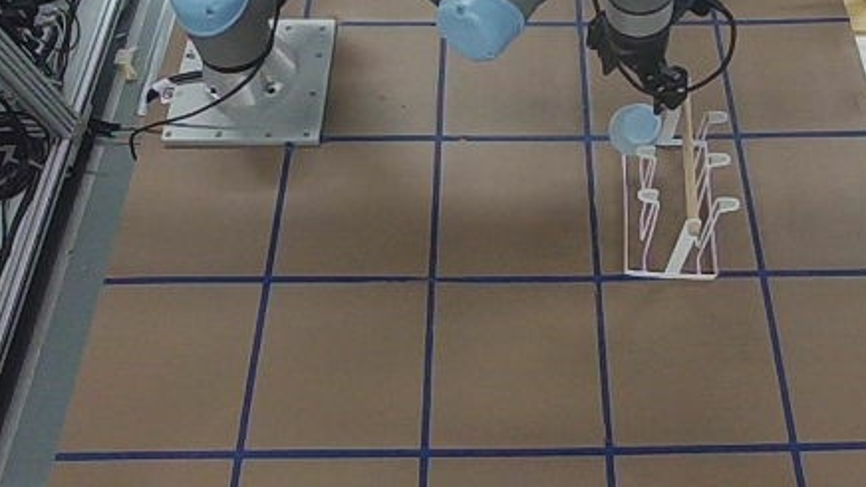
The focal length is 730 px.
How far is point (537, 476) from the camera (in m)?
0.929
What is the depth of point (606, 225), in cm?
110.2
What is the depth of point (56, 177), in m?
1.914
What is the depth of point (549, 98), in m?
1.220
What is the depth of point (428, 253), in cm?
108.2
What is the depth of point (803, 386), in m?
0.979
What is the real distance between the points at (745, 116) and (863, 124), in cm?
18.6
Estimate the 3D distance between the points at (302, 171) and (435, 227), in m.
0.235
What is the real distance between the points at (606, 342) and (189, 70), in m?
0.810
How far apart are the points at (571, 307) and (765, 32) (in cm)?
61.7
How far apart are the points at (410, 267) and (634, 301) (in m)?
0.327
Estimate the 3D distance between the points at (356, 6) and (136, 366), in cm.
68.5
